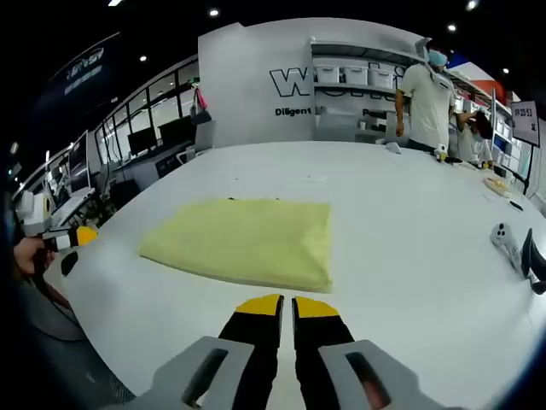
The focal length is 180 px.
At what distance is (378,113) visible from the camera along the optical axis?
211.3 cm

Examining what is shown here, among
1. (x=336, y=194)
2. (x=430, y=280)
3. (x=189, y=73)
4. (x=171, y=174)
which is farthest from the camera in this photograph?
(x=189, y=73)

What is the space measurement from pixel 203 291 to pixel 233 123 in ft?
8.865

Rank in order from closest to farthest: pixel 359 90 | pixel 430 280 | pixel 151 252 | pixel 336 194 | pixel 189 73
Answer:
pixel 430 280 → pixel 151 252 → pixel 336 194 → pixel 359 90 → pixel 189 73

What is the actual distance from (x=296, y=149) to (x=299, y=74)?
2.066 m

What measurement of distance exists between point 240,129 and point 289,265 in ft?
8.741

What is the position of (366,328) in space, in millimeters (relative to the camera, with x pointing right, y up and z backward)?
(93, -129, -158)

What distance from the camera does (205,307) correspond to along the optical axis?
19.7 centimetres

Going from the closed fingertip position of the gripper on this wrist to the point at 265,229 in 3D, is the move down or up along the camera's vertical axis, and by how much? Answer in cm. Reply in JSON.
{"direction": "up", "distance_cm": 2.8}

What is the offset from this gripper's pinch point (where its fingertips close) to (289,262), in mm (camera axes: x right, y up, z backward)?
(-3, -12, -117)

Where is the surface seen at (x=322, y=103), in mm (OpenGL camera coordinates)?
(563, 1590, -2214)

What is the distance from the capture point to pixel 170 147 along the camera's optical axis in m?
2.071

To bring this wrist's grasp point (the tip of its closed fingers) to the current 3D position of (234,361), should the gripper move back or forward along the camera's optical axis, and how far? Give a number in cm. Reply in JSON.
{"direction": "back", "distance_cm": 8.1}

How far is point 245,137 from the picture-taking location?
2524 millimetres

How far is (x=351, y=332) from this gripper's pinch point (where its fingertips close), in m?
0.103

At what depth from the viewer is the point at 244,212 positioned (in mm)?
383

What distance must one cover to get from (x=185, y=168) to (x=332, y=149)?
2.403ft

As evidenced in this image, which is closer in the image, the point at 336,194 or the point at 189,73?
the point at 336,194

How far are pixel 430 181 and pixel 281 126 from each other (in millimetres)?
2430

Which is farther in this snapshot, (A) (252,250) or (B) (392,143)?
(B) (392,143)

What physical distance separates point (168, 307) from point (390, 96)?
3.097 meters

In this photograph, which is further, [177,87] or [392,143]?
[177,87]

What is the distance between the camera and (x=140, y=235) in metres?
0.343

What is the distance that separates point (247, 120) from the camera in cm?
238.8

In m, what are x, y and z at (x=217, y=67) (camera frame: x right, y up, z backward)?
(-0.985, 2.198, -1.893)

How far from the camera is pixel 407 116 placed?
1.557 meters

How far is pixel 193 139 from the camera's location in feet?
7.619
